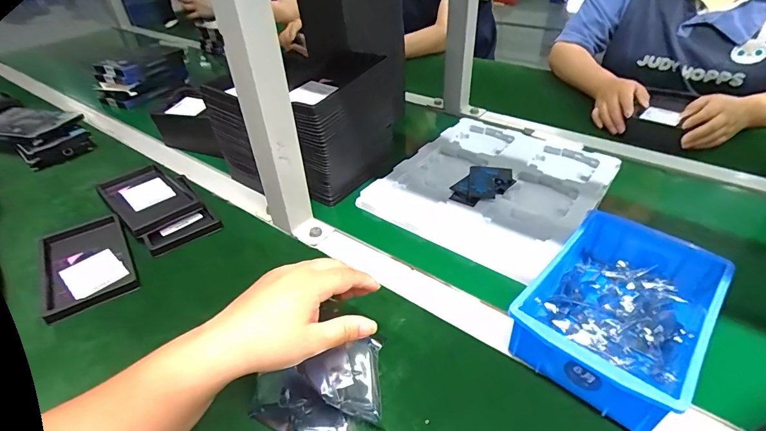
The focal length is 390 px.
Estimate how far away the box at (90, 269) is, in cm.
47.9
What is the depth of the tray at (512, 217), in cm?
58.6
